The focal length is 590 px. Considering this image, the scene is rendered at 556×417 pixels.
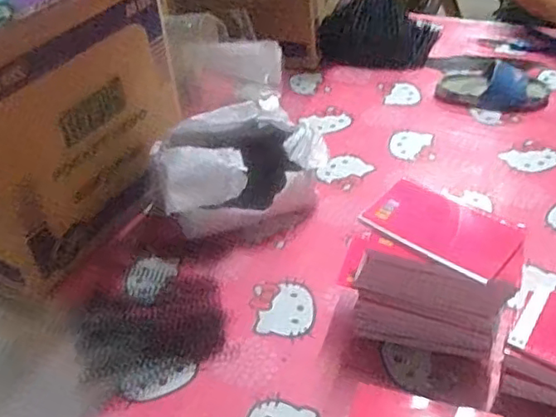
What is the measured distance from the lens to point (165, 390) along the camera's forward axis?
60.3 cm

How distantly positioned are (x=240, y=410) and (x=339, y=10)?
0.840 m

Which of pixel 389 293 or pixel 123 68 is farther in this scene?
pixel 123 68

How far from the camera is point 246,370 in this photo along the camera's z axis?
2.010 ft

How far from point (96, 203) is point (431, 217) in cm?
41.0

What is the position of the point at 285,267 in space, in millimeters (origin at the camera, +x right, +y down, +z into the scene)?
(10, 72, 729)

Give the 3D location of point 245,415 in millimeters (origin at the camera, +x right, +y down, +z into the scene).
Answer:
(-32, 201, 573)

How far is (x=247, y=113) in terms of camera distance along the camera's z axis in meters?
0.779

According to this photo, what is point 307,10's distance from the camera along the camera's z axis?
41.46 inches

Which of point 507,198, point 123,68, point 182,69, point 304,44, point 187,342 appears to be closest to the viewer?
point 187,342

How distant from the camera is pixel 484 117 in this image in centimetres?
96.1

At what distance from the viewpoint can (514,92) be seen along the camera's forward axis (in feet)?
3.156

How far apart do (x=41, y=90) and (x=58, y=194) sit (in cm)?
12.4

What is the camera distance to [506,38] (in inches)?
47.74

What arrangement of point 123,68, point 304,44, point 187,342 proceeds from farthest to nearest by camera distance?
point 304,44
point 123,68
point 187,342

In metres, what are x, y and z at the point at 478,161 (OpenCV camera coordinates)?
(0.296, -0.069, 0.871)

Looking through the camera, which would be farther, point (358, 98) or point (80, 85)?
point (358, 98)

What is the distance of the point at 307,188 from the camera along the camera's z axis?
0.771 m

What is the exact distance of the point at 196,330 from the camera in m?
0.654

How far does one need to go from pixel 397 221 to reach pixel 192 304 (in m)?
0.269

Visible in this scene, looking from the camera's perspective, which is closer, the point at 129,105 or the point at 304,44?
the point at 129,105

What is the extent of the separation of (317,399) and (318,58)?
71.0 centimetres

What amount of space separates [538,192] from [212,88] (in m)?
0.523
